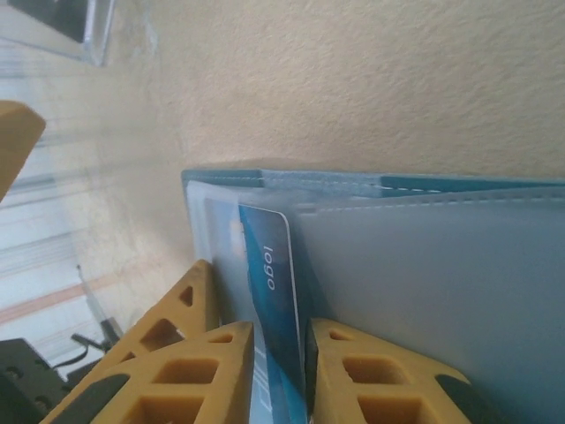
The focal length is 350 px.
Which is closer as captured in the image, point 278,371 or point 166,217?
point 278,371

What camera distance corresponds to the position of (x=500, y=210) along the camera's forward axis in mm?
55

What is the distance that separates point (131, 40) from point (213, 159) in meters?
0.08

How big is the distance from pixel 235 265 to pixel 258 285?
0.055ft

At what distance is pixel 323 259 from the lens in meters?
0.09

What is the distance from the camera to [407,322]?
0.243 feet

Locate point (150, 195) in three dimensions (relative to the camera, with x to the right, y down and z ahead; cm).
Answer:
(-7.4, -0.8, 19.8)

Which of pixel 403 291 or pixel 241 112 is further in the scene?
pixel 241 112

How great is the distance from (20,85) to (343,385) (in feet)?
2.40

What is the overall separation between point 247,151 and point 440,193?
2.47 inches

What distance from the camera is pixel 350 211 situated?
0.254 ft

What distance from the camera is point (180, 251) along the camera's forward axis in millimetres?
182

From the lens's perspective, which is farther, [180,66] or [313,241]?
[180,66]

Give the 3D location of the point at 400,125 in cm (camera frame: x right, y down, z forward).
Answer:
(2.3, -1.6, 6.6)

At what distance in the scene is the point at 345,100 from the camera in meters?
0.07

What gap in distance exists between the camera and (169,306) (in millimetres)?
108

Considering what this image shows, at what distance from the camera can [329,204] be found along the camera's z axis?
0.08m
